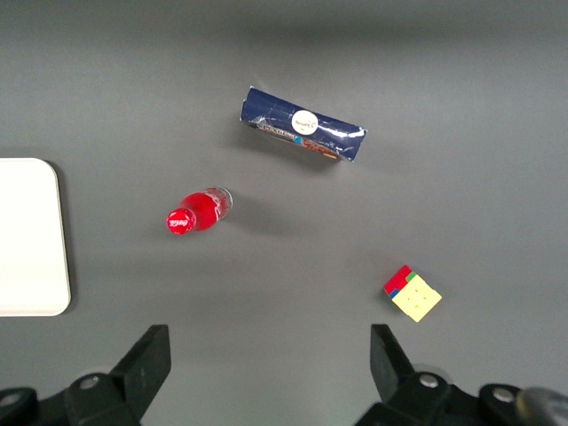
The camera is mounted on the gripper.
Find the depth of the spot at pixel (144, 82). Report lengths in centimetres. Maybe 53.2 cm.
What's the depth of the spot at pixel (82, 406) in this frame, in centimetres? Depth: 8.8 cm.
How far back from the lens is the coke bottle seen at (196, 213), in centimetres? Maybe 41.1 cm.
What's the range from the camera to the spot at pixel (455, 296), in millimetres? 587 mm from the camera.
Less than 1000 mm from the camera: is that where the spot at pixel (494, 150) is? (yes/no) Yes
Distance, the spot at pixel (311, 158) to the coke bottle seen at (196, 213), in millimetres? About 222 mm apart.
